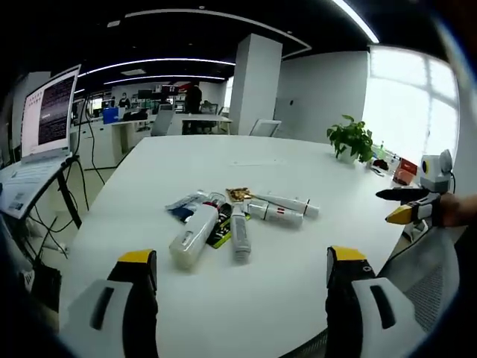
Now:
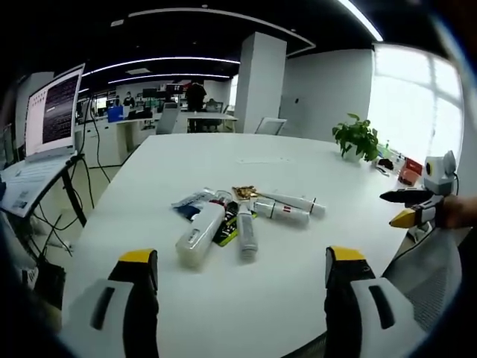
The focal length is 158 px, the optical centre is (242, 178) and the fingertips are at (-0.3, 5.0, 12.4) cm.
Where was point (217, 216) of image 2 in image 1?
[211, 218]
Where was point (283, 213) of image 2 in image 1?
[277, 215]
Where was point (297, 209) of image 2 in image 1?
[290, 211]
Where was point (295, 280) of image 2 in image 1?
[290, 281]
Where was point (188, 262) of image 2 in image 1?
[182, 264]
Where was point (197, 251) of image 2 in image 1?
[190, 253]
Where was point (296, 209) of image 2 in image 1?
[290, 211]
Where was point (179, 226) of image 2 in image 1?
[173, 228]
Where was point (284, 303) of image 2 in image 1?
[279, 304]
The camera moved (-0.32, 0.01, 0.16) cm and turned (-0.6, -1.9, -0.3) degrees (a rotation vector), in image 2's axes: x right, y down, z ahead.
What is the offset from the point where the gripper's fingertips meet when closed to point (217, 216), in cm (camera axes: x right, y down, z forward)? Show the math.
In image 1: (211, 218)
Lens distortion: small
Corrected for the turn = (211, 218) rotated by (0.6, 1.9, 0.3) degrees = (216, 216)
Disparity in x = 216 - 217 = -1 px, too small to triangulate
Depth by eye: about 27.7 cm
Right of the camera = (x - centre x) * depth / focal length = (217 - 242) * 27.7 / 158 = -4.4 cm
Down from the camera = (y - centre y) * depth / focal length = (216 - 178) * 27.7 / 158 = 6.7 cm
From the fingertips = (right, down, depth) - fingertips = (-4.4, 6.7, 27.7) - (-0.3, 5.0, 12.4) = (-4.1, 1.7, 15.3) cm
If I closed now, would that point be between the fingertips? no
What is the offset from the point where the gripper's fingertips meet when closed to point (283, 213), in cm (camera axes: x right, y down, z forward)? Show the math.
In image 1: (277, 215)
Lens distortion: small
Corrected for the turn = (277, 215) rotated by (0.6, 1.9, 0.3) degrees = (282, 214)
Disparity in x = 282 - 283 = -1 px, too small to triangulate
Depth by eye: about 32.2 cm
Right of the camera: about 8.8 cm
Down from the camera: about 7.4 cm
From the fingertips = (right, down, depth) - fingertips = (8.8, 7.4, 32.2) - (-0.3, 5.0, 12.4) = (9.1, 2.4, 19.8) cm
If I closed now, would that point be between the fingertips? no
